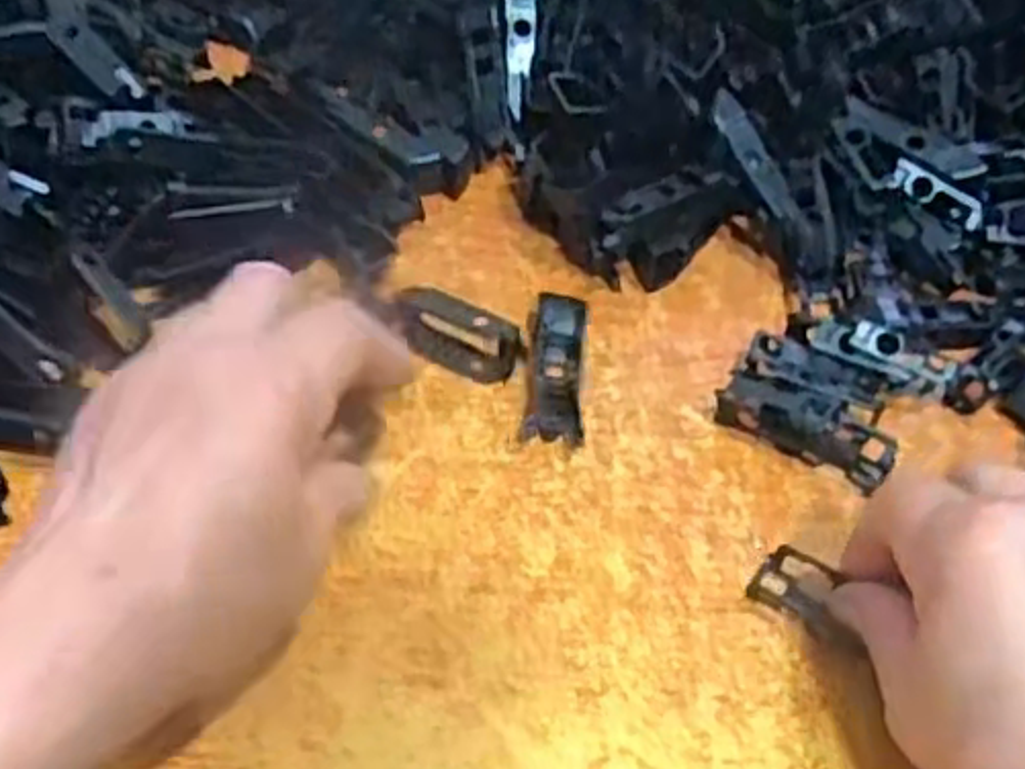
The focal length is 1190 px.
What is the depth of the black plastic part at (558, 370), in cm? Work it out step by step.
Opposite edges: (563, 294), (551, 441)
Actual size ≈ 5.2 cm
Size in the image = √((563 - 551)² + (441 - 294)²) = 147 px
Depth = focal length × actual size / size in the image = 1190 × 5.2 / 147 = 42.1 cm
